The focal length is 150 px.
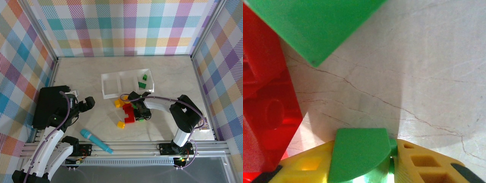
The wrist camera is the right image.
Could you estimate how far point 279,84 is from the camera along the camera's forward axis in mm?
63

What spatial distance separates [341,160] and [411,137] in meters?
0.046

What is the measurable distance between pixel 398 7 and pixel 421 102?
0.046 m

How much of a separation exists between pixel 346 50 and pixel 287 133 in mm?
46

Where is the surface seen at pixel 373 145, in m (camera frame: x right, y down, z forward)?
(0.005, 0.026, 0.072)

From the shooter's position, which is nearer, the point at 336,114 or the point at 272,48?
the point at 272,48

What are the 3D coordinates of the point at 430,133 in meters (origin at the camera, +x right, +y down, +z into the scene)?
(0.040, 0.025, 0.088)

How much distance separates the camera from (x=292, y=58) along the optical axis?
67mm

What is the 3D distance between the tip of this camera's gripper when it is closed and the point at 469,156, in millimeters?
69

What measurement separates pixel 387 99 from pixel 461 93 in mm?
38

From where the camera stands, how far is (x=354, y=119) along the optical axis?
83 millimetres

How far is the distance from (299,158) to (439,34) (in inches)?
3.23

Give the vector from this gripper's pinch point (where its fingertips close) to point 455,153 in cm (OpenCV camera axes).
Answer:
(5.9, 0.5, 0.3)

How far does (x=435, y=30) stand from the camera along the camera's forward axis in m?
0.061

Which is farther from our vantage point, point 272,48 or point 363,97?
point 363,97

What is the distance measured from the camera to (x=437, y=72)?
7.0cm

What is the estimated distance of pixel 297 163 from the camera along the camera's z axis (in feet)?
0.210

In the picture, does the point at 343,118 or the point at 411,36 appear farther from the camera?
the point at 343,118

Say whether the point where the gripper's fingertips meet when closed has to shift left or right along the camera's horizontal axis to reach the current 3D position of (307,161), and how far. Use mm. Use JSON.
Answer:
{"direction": "left", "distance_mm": 27}

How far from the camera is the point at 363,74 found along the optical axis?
0.071m

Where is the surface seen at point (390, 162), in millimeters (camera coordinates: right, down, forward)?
(15, 38, 80)

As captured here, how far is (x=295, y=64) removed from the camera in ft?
0.224

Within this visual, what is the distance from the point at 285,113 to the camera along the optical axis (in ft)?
0.220

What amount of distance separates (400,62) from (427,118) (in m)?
0.037
